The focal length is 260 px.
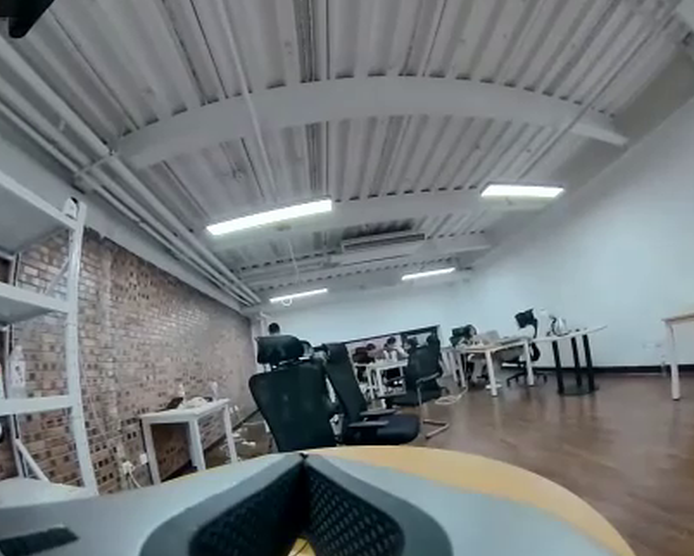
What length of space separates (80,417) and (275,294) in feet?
12.965

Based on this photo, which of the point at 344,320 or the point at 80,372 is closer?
the point at 80,372

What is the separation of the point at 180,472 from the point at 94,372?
4.512 ft

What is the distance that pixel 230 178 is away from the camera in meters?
2.382

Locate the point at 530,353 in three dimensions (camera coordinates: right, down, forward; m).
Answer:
(2.819, 1.026, 3.493)

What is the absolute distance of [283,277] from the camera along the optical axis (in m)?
4.429

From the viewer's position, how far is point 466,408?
2972 millimetres

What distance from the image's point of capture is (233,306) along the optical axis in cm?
441.1

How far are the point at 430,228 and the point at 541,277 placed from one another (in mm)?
1883

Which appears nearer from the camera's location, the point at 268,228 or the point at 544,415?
the point at 544,415

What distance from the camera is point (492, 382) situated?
10.700ft

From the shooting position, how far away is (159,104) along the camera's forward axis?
4.696ft

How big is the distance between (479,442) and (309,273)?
3.505 metres

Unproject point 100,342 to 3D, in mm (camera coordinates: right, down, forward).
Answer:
(-1828, 410, 1419)

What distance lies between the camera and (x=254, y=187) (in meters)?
2.601

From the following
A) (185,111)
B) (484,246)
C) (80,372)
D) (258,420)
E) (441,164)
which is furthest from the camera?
(484,246)

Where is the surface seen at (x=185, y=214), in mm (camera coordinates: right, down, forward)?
(-1785, -771, 2646)

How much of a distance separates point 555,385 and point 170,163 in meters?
5.085

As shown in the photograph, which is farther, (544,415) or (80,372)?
(544,415)

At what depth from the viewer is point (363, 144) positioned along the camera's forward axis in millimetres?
2402

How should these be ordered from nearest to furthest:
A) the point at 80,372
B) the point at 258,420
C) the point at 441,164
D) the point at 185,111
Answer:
the point at 80,372 < the point at 185,111 < the point at 441,164 < the point at 258,420

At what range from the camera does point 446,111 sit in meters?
1.814

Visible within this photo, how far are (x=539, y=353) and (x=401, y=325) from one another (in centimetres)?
228.1
